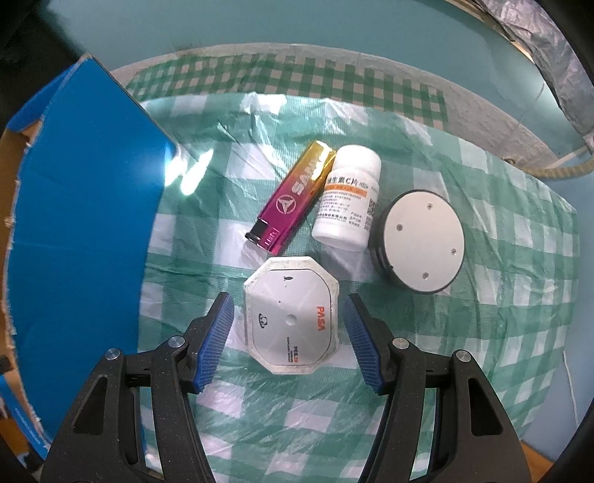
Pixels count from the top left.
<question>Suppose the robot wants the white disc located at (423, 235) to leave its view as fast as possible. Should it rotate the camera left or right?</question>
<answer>Left.</answer>
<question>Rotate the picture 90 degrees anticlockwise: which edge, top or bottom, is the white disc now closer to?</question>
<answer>Top.</answer>
